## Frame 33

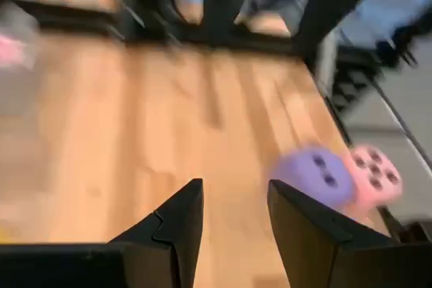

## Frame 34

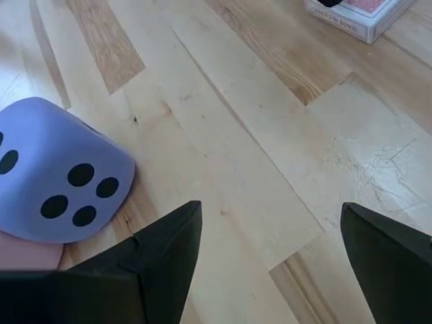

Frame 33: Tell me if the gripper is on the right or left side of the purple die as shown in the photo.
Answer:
left
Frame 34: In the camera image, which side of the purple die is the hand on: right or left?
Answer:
right
